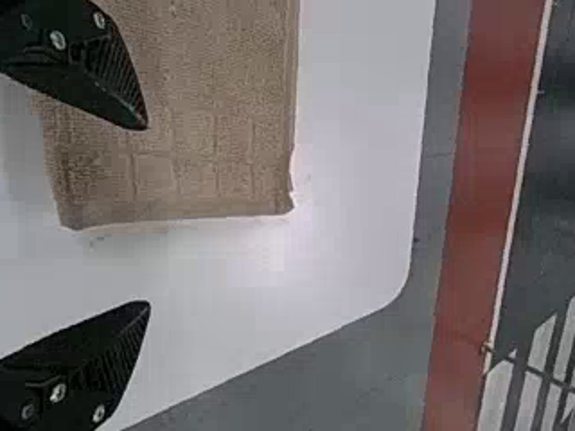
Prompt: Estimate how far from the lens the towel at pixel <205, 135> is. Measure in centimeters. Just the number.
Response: 26.0

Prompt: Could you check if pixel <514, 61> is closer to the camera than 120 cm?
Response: No

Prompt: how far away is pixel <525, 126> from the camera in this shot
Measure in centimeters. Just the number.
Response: 248.4

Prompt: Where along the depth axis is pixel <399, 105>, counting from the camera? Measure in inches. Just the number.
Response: 15.0

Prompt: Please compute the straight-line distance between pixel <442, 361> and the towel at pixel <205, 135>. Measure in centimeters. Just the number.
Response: 262.3

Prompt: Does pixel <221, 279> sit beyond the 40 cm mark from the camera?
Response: No

